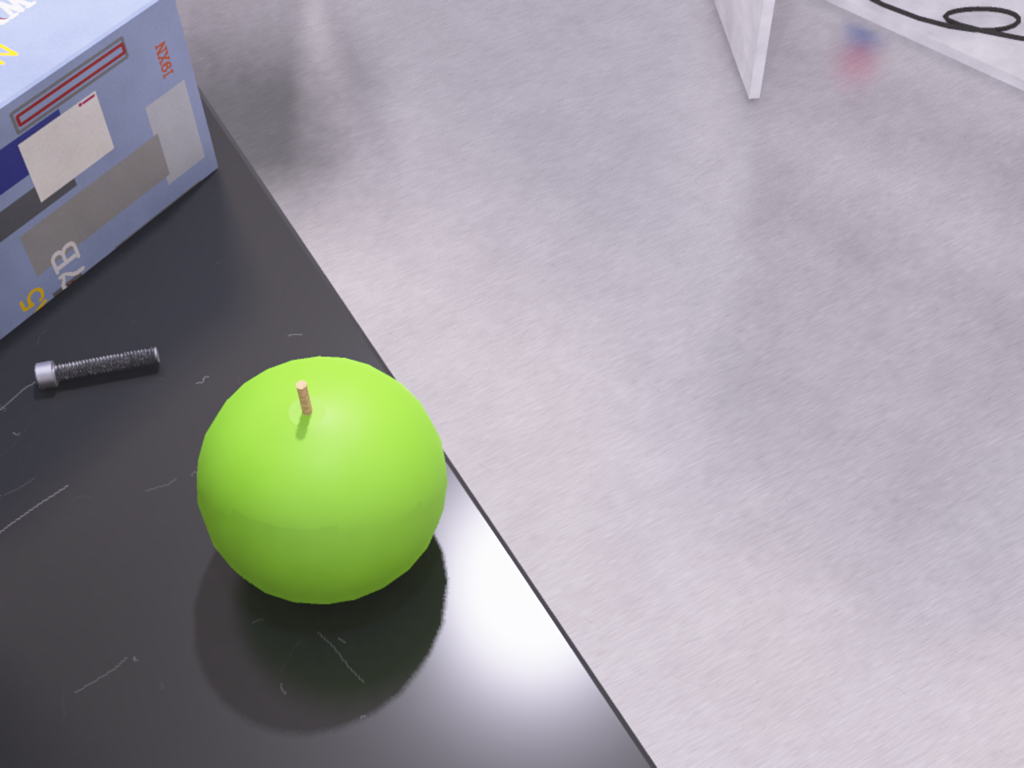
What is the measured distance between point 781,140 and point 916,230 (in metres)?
0.214

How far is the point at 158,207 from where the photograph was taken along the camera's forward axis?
1.442 ft

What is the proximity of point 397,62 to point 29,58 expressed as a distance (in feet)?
4.836

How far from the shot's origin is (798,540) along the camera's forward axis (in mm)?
1339

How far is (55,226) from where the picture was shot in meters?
0.406

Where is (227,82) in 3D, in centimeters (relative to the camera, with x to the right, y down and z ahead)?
(-38.0, -40.3, 179.5)

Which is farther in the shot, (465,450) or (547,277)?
(547,277)

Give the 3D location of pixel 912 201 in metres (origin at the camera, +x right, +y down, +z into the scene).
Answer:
(0.486, -0.221, 1.630)

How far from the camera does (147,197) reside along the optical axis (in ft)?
1.420

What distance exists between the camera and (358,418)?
1.045 ft

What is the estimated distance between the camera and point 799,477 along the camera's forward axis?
1.385 metres

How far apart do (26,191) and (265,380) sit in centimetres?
11.4

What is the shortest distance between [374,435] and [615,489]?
1.076 metres

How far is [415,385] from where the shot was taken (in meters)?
1.470

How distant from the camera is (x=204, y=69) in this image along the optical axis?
1813mm

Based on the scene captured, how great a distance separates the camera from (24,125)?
37.7cm

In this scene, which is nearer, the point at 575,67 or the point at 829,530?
the point at 829,530

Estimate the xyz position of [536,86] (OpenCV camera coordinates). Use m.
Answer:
(0.032, -0.393, 1.777)

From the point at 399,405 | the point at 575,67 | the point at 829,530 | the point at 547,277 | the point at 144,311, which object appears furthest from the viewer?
the point at 575,67

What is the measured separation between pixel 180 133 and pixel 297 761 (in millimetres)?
209

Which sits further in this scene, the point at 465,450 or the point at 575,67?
the point at 575,67

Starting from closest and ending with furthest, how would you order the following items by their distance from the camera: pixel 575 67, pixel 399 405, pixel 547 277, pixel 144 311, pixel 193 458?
pixel 399 405 → pixel 193 458 → pixel 144 311 → pixel 547 277 → pixel 575 67
